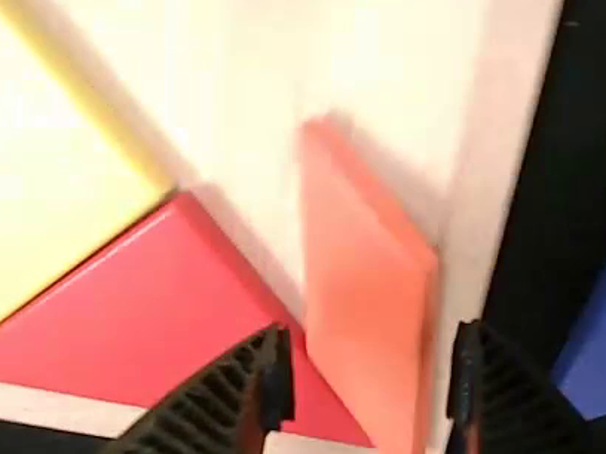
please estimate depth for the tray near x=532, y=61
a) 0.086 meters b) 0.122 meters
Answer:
b)
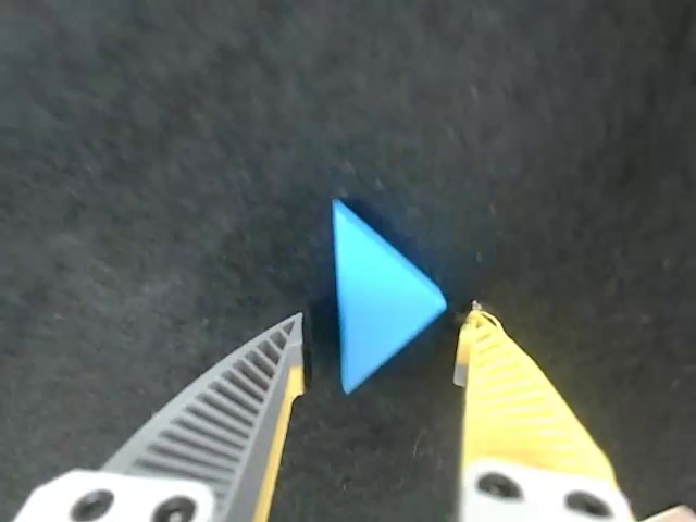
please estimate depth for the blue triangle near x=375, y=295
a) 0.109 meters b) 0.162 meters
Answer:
a)
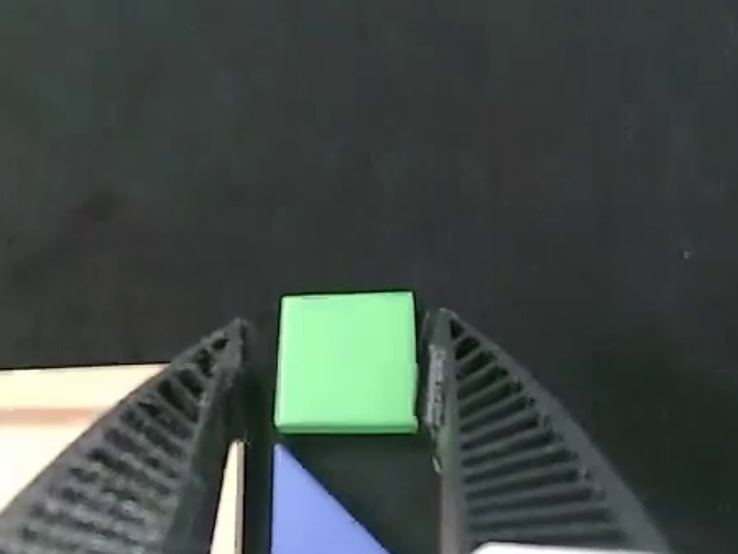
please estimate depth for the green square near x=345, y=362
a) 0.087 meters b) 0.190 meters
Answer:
b)
